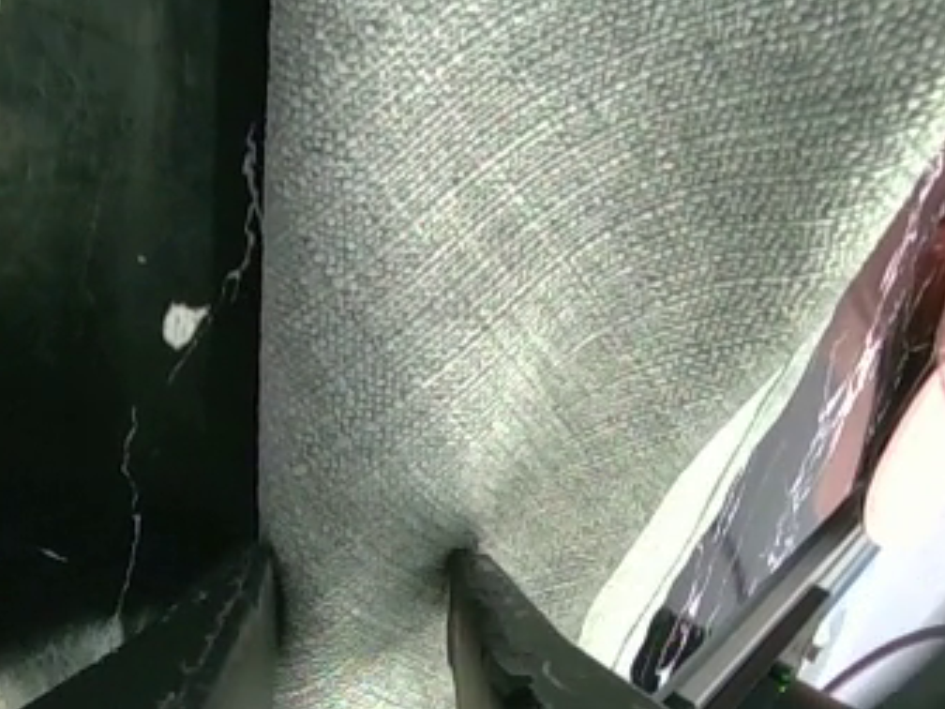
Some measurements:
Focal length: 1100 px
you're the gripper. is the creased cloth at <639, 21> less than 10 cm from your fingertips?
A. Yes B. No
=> A
